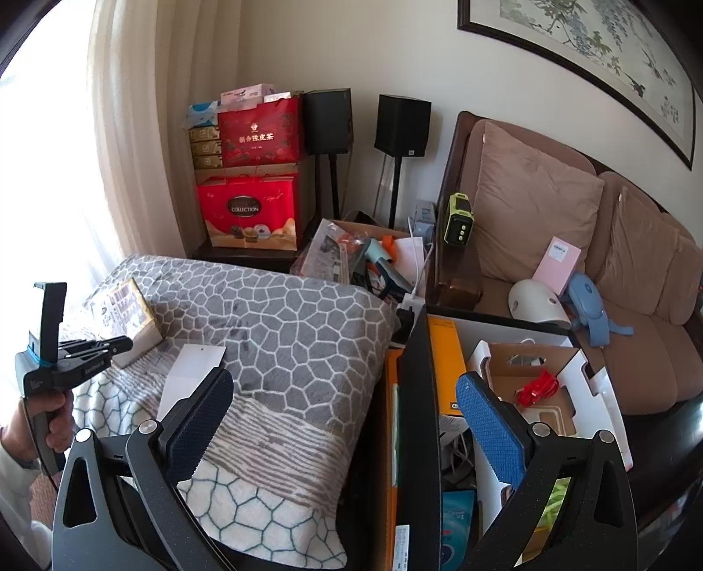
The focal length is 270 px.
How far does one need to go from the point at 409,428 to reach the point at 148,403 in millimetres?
322

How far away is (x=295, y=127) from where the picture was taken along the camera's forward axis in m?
0.70

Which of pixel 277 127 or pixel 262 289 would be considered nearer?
pixel 262 289

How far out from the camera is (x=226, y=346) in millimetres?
342

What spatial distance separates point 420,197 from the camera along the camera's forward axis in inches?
44.09

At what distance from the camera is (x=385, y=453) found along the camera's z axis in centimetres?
29.7

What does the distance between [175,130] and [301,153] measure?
1.470 feet

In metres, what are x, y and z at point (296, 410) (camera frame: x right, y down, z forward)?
(-0.054, 0.133, 0.280)

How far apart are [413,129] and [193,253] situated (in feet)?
2.94

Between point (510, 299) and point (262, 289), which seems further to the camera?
point (510, 299)

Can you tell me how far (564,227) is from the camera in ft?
2.25

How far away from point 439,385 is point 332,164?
0.88 m

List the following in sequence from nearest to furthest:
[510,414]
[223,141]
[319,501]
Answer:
1. [510,414]
2. [319,501]
3. [223,141]

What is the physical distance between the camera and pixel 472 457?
0.25 meters

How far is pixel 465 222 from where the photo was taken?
0.56 meters

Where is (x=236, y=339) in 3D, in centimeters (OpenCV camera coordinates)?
(-15.2, 6.7, 35.4)

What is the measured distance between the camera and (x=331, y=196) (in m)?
1.05
